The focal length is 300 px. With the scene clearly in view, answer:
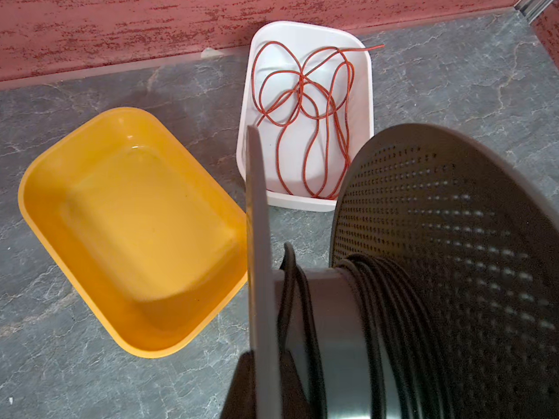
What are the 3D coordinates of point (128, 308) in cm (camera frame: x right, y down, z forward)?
(-16.8, 10.2, 33.1)

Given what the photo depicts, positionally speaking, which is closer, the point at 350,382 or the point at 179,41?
the point at 350,382

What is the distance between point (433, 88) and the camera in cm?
49.6

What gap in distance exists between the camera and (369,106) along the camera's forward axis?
15.24 inches

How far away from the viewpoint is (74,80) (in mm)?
411

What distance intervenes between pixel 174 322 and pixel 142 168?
18.5 centimetres

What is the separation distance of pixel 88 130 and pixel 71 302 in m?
0.184

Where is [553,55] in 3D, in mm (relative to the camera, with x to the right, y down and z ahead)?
(532, -282, 607)

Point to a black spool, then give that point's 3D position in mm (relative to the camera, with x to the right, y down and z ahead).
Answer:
(489, 277), at (56, 17, 85)

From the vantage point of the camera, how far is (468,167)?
0.092 meters

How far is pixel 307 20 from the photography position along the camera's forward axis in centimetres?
48.3

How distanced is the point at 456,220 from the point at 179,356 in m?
0.327

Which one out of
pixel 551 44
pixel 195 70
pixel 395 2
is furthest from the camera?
pixel 551 44

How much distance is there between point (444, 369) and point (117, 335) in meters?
0.271

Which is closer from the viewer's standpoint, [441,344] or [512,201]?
[512,201]

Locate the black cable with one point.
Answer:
(395, 348)

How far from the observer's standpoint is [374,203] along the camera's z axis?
0.502 ft

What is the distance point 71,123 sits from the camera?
39.4 cm

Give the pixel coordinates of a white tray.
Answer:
(303, 204)

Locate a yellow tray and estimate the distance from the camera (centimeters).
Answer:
(140, 231), 36.5 centimeters

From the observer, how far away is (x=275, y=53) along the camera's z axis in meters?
0.424
